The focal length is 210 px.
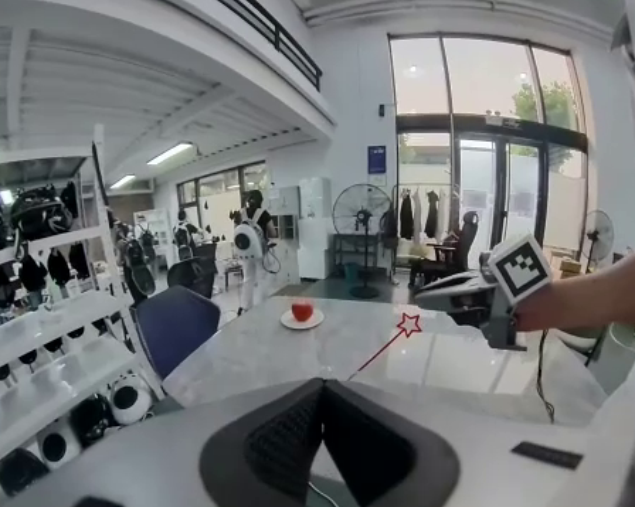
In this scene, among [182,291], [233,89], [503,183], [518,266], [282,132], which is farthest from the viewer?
[282,132]

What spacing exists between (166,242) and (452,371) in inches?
252.41

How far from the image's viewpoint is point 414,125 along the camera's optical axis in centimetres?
324.2

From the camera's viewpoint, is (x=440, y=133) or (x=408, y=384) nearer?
(x=408, y=384)

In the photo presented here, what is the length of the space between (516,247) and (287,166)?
4.20 metres

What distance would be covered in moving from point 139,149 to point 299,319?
396.5 centimetres

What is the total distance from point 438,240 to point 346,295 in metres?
1.67

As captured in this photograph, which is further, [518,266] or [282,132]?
[282,132]

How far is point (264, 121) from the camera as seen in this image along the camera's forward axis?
125.91 inches

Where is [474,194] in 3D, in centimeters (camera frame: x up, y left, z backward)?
(105.8, -264.4, -315.5)

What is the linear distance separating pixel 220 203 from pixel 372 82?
4.14m

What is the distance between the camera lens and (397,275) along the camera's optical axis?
3.65 meters

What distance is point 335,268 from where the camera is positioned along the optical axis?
12.535 feet

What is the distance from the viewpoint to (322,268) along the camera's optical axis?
358.4 cm

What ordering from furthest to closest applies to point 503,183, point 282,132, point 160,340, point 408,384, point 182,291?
point 282,132
point 503,183
point 182,291
point 160,340
point 408,384

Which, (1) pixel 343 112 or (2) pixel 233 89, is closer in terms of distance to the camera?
(2) pixel 233 89

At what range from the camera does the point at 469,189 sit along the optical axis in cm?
316.7

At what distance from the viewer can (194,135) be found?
325.7cm

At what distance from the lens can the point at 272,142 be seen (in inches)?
155.11

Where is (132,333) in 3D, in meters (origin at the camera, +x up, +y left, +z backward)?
(-0.446, 1.102, -0.984)

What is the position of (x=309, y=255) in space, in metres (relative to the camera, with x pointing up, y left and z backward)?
(-0.034, 0.132, -3.621)

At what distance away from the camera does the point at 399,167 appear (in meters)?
3.43

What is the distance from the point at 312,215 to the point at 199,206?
3362mm
